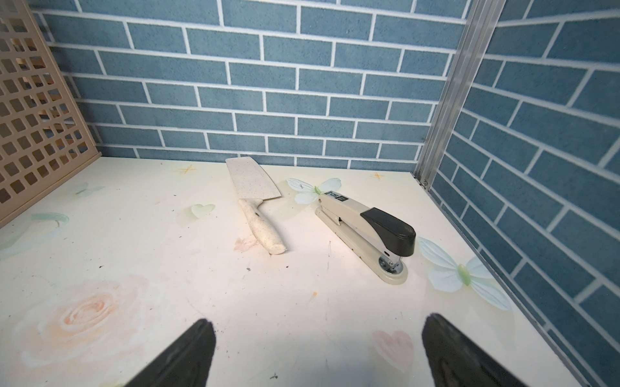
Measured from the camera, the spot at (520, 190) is 30.7 cm away.
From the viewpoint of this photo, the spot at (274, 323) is 21.0 cm away.
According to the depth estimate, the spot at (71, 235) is 26.9 cm from the camera.
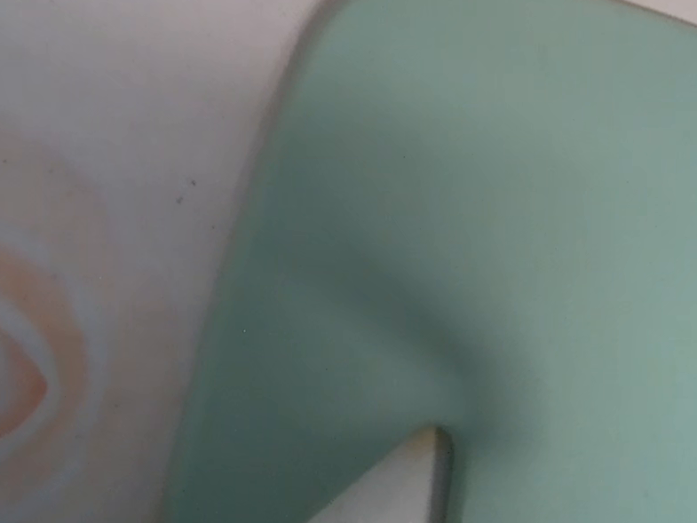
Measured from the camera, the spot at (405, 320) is 11.4 cm away.
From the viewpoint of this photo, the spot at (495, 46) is 11.8 cm away.
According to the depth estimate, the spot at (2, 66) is 9.1 cm from the camera.
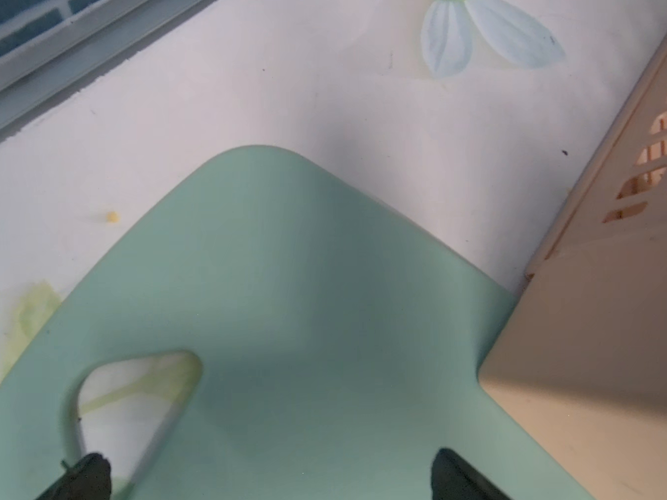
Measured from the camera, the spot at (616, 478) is 12.7 cm away.
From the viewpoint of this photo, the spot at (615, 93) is 23.1 cm away.
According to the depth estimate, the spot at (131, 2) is 14.9 cm from the camera.
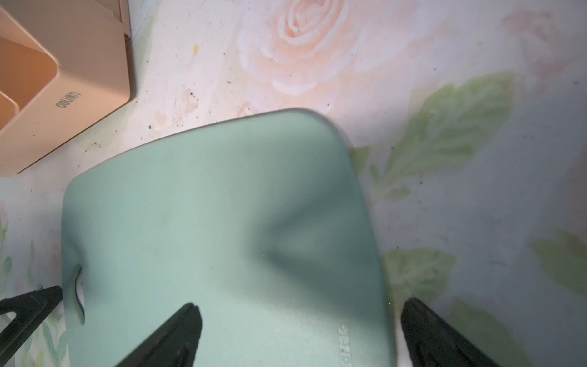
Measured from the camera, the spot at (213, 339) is 14.3 cm away.
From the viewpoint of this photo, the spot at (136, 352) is 6.8 cm away.
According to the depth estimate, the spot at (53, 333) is 25.4 cm from the camera.
